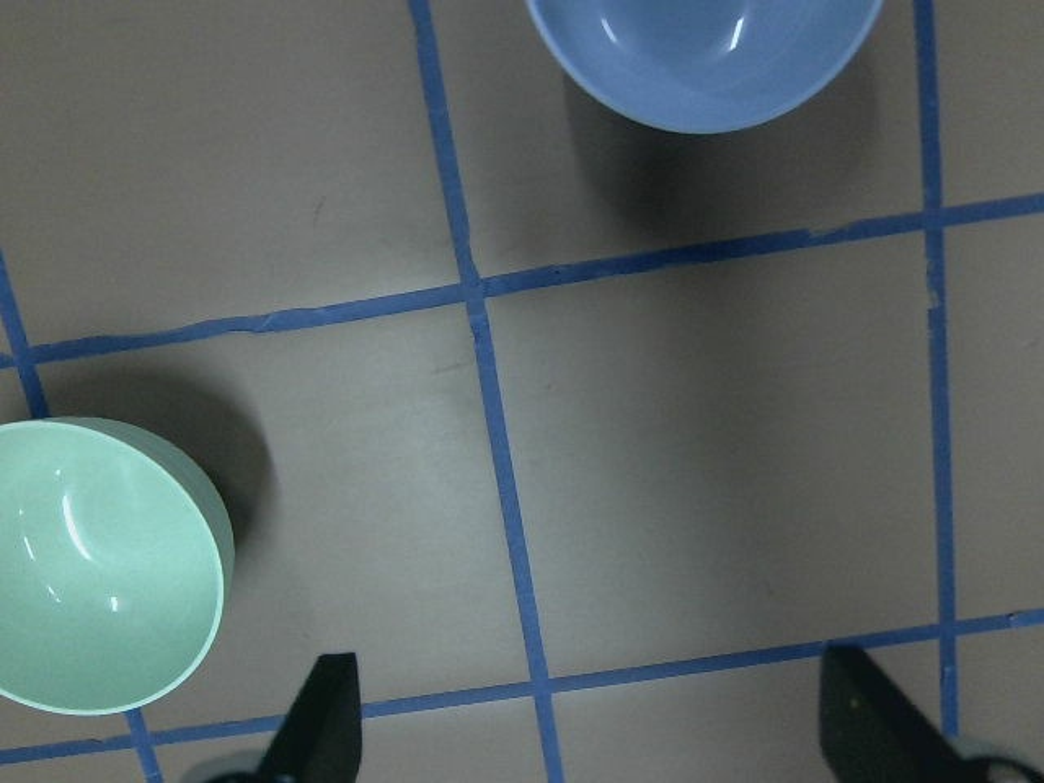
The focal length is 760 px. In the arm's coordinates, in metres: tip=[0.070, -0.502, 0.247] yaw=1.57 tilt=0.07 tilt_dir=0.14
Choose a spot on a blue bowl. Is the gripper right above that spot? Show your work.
Blue bowl: pixel (687, 66)
Spot straight below the gripper: (547, 414)
Error right in the picture ≈ 0.069 m
Error up in the picture ≈ 0.172 m
Picture right, in the arm's axes = (cos(yaw), sin(yaw)) = (cos(1.57), sin(1.57)) = (0.001, 1.000)
Picture up, in the arm's axes = (-sin(yaw), cos(yaw)) = (-1.000, 0.001)
Move = error right · picture right + error up · picture up = 0.069 · (0.001, 1.000) + 0.172 · (-1.000, 0.001) = (-0.172, 0.069) m
New position = tip + move = (0.070, -0.502) + (-0.172, 0.069) = (-0.102, -0.433) m
Distance to move = √((-0.172)² + 0.069²) = 0.185 m
Lined up (within 0.02 m)? 0.185 ≥ 0.02, so no
